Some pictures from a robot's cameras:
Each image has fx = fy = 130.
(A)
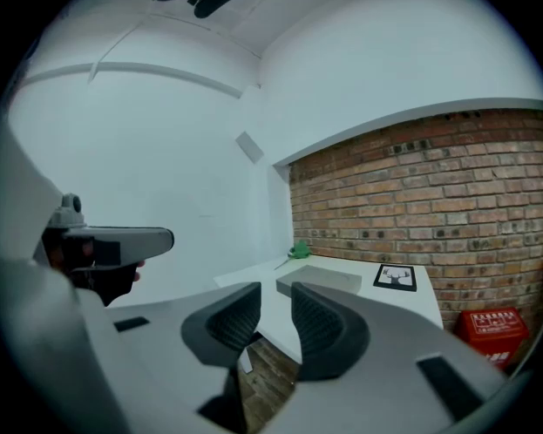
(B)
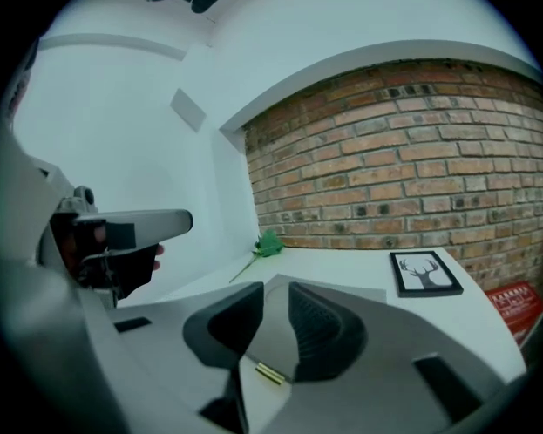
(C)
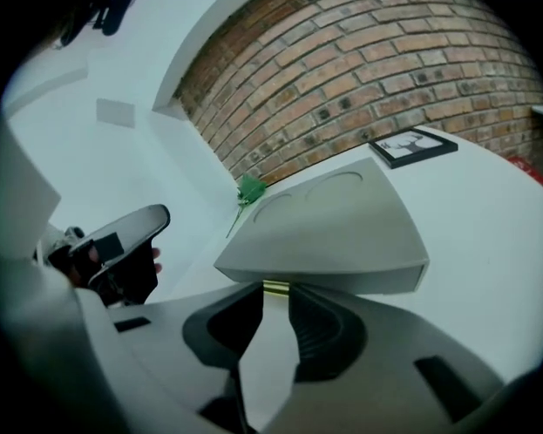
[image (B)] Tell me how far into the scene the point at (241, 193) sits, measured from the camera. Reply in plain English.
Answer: Estimated at 0.665 metres.
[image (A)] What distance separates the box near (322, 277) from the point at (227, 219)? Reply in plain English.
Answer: Around 0.654 metres, point to point.
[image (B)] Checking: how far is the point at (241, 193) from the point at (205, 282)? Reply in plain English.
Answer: Approximately 0.442 metres.
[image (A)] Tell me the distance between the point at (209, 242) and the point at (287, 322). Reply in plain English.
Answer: 0.631 metres
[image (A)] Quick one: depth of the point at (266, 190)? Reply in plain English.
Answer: That's 0.889 metres.
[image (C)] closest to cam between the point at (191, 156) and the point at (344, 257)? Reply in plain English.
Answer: It looks like the point at (344, 257) is nearer.
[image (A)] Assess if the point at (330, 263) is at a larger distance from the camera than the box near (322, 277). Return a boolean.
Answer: True
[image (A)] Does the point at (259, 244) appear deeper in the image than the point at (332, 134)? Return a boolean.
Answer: True
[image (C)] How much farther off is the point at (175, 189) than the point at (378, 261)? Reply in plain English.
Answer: That's about 0.404 metres.
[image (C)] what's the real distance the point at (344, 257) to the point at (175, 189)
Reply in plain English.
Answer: ~0.608 metres
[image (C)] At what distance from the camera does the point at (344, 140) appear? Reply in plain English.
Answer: About 0.373 metres.
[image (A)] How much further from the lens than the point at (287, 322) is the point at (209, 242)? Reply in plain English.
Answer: It's 0.467 metres farther away.
